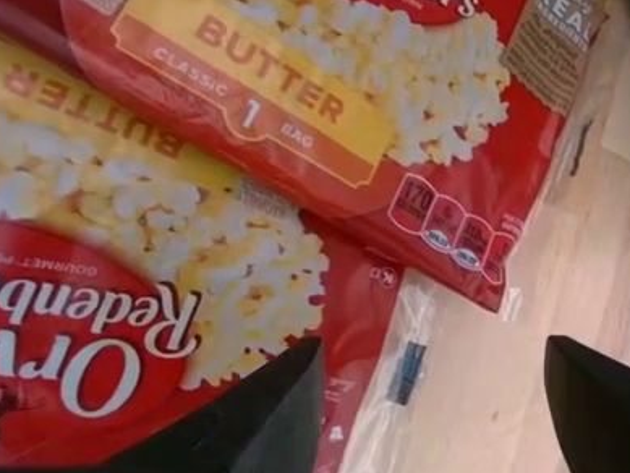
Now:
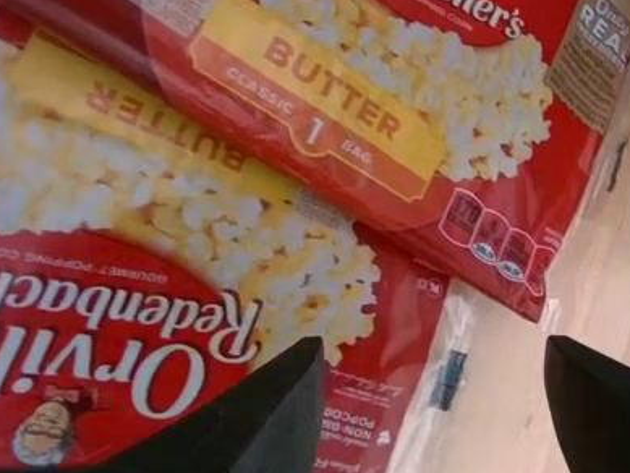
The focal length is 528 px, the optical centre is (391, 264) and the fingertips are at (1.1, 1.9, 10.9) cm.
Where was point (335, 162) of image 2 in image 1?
[274, 146]
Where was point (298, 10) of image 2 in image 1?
out of view
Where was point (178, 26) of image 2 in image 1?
[100, 4]
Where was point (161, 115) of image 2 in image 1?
[88, 99]
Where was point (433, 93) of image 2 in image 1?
[379, 73]
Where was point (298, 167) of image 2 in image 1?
[235, 152]
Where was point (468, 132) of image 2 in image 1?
[419, 114]
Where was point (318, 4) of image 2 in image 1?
out of view
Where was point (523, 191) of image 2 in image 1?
[479, 176]
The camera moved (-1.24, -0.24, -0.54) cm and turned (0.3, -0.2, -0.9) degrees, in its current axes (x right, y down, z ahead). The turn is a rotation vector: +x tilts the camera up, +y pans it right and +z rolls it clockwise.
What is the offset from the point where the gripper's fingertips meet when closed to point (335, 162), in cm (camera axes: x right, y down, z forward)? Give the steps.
Same point in image 1: (274, 146)
Lens distortion: small
Corrected for the turn = (274, 146) rotated by (-0.3, 0.2, 0.9) degrees = (278, 147)
Shift in x = 278 - 335 = -57 px
Pixels from centre = 278 - 391 = -113 px
Depth = (focal length * move right - pixels from centre * move ahead) / shift = (528 * (-1.24) - (-113) * (-0.54)) / (-57) = (-654.72 - 61.02) / (-57) = -715.74 / (-57) = 12.6 cm
Right of the camera = (x - centre x) * depth / focal length = (335 - 391) * 12.6 / 528 = -1.3 cm
Down from the camera = (y - centre y) * depth / focal length = (162 - 264) * 12.6 / 528 = -2.4 cm
From the fingertips = (right, down, depth) - fingertips = (-1.3, -2.4, 12.6) - (1.1, 1.9, 10.9) = (-2.4, -4.3, 1.7) cm
Between the fingers? no
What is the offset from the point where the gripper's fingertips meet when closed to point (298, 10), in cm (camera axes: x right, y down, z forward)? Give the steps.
Same point in image 1: out of view, so can't triangulate
Estimated depth ~ 12.2 cm
Right of the camera = (x - centre x) * depth / focal length = (298 - 391) * 12.2 / 528 = -2.1 cm
Down from the camera = (y - centre y) * depth / focal length = (10 - 264) * 12.2 / 528 = -5.9 cm
From the fingertips = (right, down, depth) - fingertips = (-2.1, -5.9, 12.2) - (1.1, 1.9, 10.9) = (-3.2, -7.8, 1.3) cm
Between the fingers? no
